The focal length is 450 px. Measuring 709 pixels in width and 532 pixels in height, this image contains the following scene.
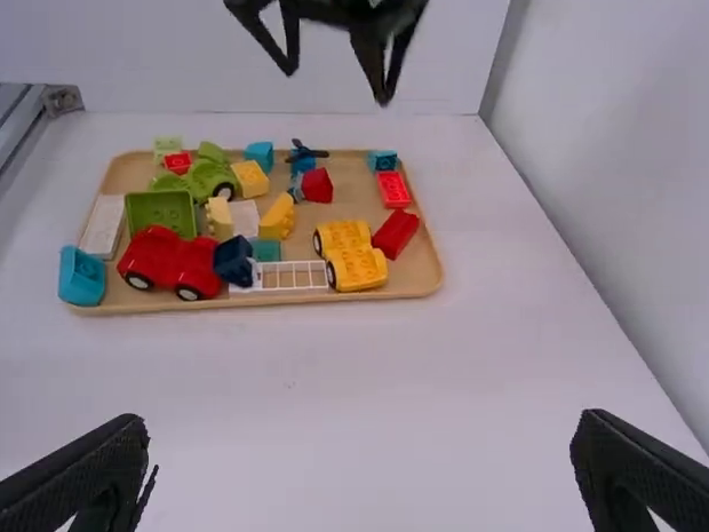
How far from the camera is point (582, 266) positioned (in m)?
0.558

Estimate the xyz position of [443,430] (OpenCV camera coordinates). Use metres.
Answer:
(0.074, 0.137, 0.369)

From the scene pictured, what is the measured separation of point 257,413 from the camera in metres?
0.365

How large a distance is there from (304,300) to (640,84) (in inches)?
16.31

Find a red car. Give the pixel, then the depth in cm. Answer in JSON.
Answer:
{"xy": [168, 262], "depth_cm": 42.3}

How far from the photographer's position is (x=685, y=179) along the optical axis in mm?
416

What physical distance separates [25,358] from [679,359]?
0.598 meters

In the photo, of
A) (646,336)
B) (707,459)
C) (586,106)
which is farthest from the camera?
(586,106)

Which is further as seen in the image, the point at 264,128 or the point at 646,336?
the point at 264,128

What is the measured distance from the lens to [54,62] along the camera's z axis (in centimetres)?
61.7

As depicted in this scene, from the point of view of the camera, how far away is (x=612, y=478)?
0.080 m

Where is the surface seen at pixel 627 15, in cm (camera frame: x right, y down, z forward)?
(29.3, -26.9, 47.8)

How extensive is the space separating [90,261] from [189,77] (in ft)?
1.163

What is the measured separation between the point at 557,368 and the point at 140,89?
664 mm

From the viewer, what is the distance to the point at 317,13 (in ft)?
0.933

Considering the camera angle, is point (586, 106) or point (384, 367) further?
point (586, 106)

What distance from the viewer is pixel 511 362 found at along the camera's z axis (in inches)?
16.65

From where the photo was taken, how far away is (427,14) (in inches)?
25.37
